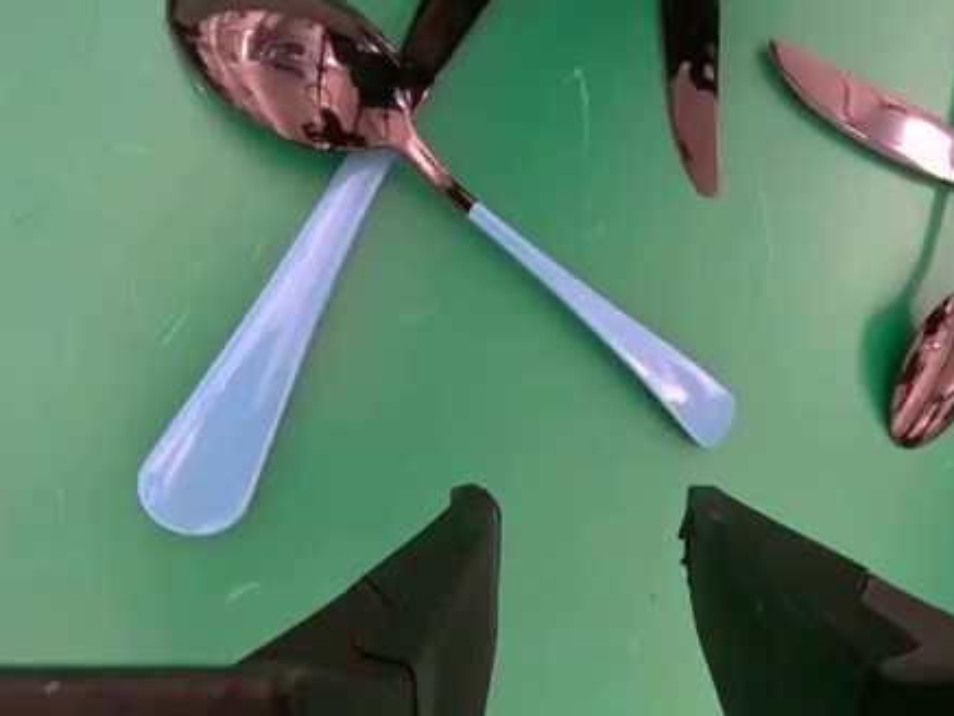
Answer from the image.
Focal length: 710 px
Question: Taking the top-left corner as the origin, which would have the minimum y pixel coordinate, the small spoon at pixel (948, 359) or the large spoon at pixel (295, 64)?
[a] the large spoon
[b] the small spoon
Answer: a

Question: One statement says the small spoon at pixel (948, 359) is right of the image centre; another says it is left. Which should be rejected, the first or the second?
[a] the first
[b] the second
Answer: b

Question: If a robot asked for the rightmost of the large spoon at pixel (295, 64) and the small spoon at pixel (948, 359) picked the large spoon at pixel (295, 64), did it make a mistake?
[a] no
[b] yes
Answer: b

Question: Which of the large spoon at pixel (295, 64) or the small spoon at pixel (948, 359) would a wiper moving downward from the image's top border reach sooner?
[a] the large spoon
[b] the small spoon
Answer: a

